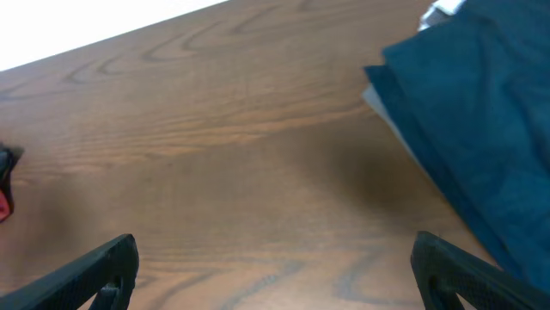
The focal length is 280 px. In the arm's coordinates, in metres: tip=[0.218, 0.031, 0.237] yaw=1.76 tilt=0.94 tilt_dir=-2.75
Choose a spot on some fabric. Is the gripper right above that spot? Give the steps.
Fabric: at (461, 82)
Spot straight below the gripper: (333, 286)
Error right in the picture ≈ 0.178 m
Error up in the picture ≈ 0.221 m
Picture right, in the arm's axes = (cos(yaw), sin(yaw)) = (cos(1.76), sin(1.76)) = (-0.188, 0.982)
Picture up, in the arm's axes = (-sin(yaw), cos(yaw)) = (-0.982, -0.188)
Move = error right * picture right + error up * picture up = 0.178 * (-0.188, 0.982) + 0.221 * (-0.982, -0.188) = (-0.250, 0.133) m
Target = tip + move = (0.218, 0.031) + (-0.250, 0.133) = (-0.032, 0.164) m
Distance to move = sqrt((-0.250)^2 + 0.133^2) = 0.283 m
Lined up (within 0.02 m)? 0.283 >= 0.02, so no
